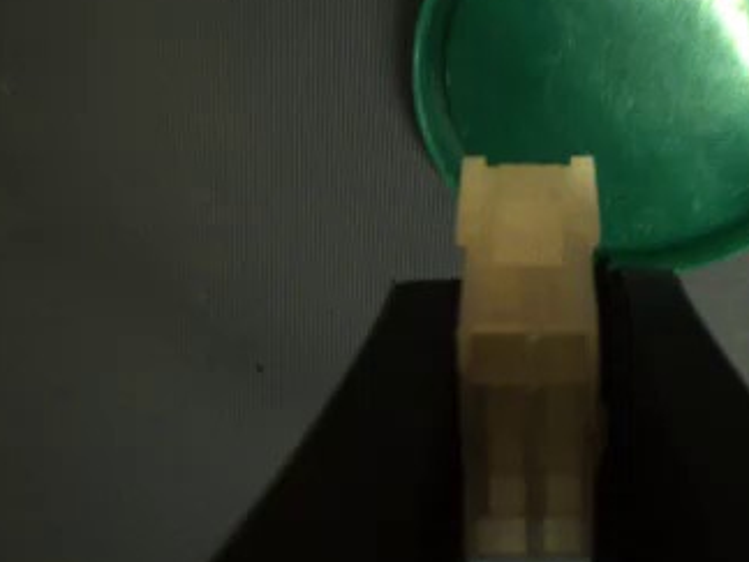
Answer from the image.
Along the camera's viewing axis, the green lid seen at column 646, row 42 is 30.0 cm out.
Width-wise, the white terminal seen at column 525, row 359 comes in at 1.0 cm.
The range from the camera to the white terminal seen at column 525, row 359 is 10.0 cm.
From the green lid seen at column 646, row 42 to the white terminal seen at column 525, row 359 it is 20.5 cm.
